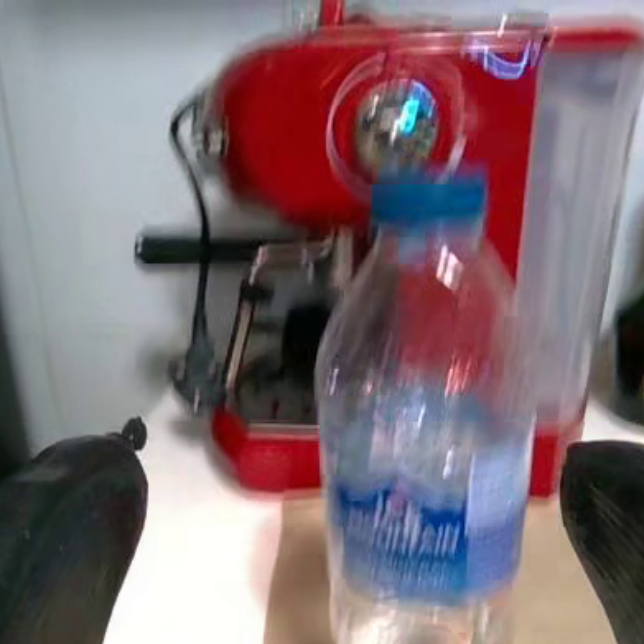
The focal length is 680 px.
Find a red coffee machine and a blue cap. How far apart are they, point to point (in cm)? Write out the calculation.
Red coffee machine: pixel (346, 102), depth ≈ 34.3 cm
Blue cap: pixel (409, 198), depth ≈ 15.9 cm
Gap across the image ≈ 10.3 cm
Depth gap = 34.3 - 15.9 = 18.4 cm
Distance = √(gap across the image² + depth gap²) = √(10.3² + 18.4²) = 21.1 cm
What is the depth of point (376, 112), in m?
0.341
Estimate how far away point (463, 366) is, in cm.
17.1
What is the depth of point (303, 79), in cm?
34.6
